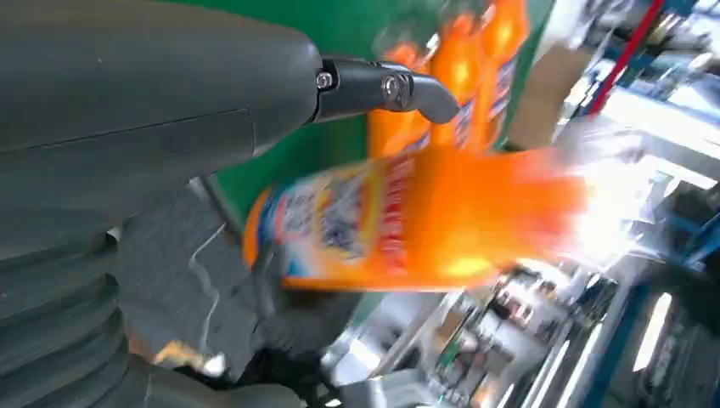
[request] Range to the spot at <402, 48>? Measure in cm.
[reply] 32.7 centimeters from the camera.
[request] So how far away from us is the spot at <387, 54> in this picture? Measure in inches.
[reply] It's roughly 12.8 inches from the lens.
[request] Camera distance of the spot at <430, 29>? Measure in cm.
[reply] Roughly 35.8 centimeters from the viewpoint.
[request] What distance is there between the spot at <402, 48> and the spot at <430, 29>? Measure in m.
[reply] roughly 0.055 meters
